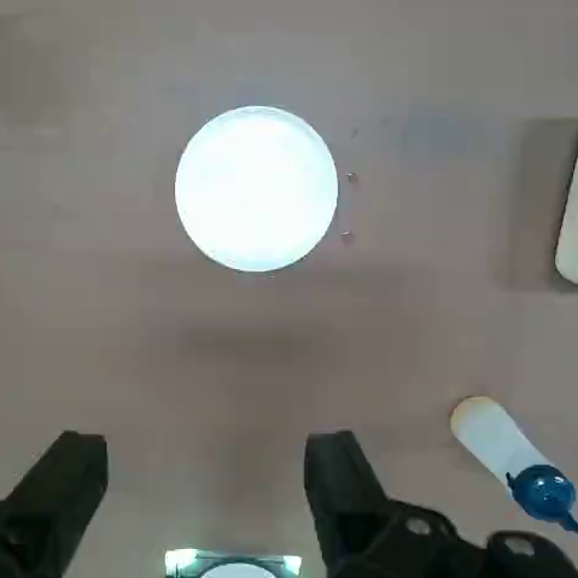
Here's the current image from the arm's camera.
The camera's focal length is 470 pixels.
1. The dark blue nozzle cap at (542,490) width?
5.3 centimetres
2. How far into the scene is the dark blue nozzle cap at (542,490), counting from the camera?
46.0 centimetres
